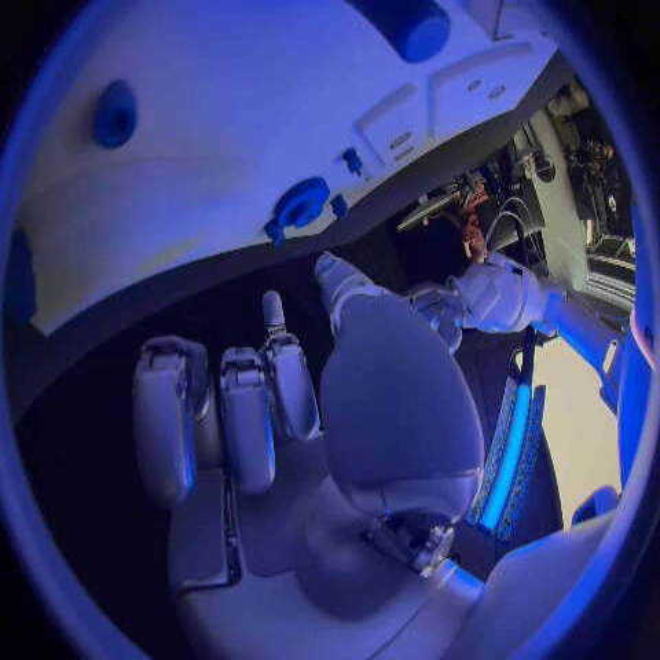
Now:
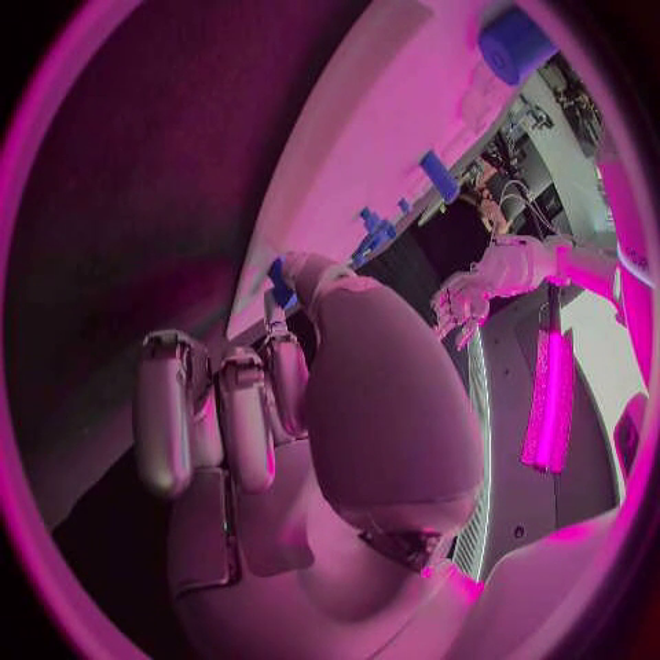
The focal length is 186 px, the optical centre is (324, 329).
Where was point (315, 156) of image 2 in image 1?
out of view
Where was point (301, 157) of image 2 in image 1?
out of view
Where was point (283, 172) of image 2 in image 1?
out of view
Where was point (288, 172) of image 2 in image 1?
out of view
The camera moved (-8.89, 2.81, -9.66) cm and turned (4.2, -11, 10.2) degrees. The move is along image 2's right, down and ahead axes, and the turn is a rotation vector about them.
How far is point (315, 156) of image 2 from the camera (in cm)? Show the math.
Same point in image 1: out of view, so can't triangulate
Depth by eye ≈ 5.7 cm
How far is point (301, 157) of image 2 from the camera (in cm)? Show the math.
Same point in image 1: out of view, so can't triangulate
Depth by eye ≈ 5.9 cm
